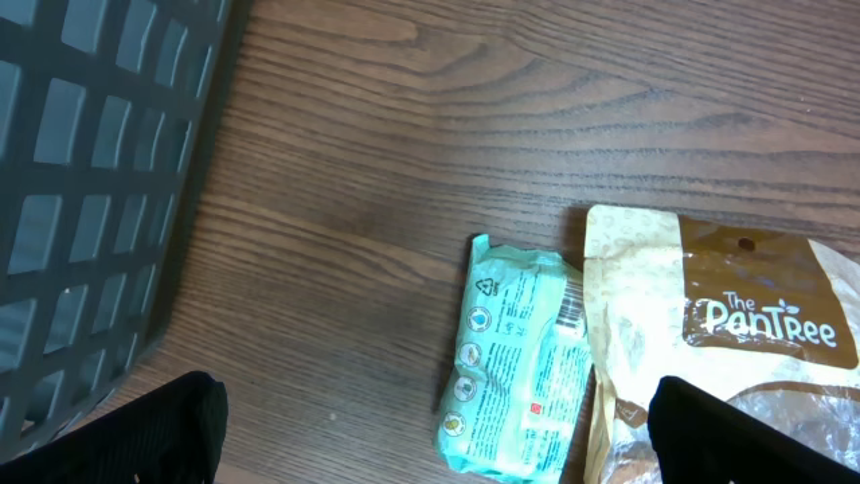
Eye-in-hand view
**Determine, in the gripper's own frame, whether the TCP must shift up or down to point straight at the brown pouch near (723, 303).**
down

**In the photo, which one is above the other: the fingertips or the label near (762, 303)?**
the label near (762, 303)

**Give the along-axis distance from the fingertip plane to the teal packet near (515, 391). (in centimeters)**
9.9 centimeters

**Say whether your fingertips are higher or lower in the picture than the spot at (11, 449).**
higher

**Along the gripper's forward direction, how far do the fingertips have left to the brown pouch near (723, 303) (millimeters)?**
95 millimeters

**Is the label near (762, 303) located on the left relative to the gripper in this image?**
no

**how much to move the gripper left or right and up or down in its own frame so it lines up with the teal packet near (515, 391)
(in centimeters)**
right 4.4 centimeters and down 9.7 centimeters

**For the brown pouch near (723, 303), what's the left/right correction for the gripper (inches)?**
right 5.3 inches

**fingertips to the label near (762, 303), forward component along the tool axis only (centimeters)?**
9.4 centimeters

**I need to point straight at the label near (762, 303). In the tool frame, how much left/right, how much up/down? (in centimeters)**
right 15.1 centimeters and down 3.8 centimeters

